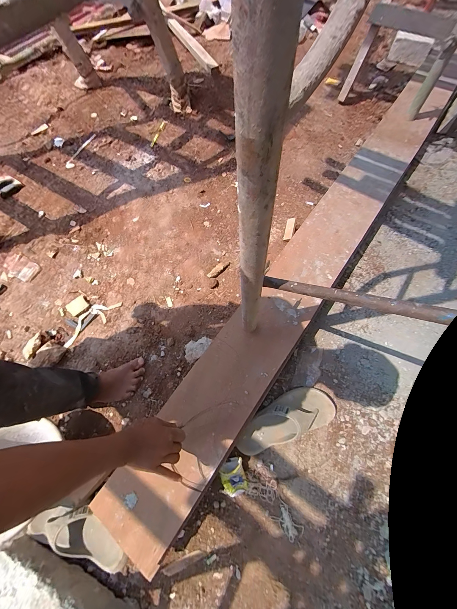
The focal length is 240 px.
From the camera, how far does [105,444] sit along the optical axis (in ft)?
1.295

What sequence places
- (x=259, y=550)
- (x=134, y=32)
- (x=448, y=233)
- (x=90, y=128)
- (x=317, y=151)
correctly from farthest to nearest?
(x=134, y=32), (x=90, y=128), (x=317, y=151), (x=448, y=233), (x=259, y=550)

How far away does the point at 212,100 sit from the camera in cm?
131.6

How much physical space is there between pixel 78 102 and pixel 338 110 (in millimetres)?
1468

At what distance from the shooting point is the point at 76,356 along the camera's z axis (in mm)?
839

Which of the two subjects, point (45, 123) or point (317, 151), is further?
point (45, 123)

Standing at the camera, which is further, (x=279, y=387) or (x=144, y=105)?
(x=144, y=105)

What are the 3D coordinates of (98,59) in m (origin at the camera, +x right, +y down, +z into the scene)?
(-0.883, -1.658, 1.614)

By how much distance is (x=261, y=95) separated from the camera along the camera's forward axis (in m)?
0.160

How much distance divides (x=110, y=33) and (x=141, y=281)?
6.573 ft

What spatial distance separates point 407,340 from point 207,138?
4.091 feet

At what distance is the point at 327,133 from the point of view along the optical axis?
46.80 inches

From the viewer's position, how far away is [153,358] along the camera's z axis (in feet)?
2.673

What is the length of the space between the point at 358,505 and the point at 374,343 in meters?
0.456

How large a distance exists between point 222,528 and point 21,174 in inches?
65.23

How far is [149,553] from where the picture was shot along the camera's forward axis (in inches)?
20.18

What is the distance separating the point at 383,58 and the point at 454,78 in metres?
0.609

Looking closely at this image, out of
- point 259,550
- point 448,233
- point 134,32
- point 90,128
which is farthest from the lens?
point 134,32

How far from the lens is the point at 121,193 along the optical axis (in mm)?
1056

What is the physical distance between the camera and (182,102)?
1227mm

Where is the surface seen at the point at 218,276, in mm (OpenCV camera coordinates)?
(-38, -106, 909)

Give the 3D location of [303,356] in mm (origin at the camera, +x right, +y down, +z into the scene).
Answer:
(246, 172, 783)

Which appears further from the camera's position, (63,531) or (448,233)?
(448,233)
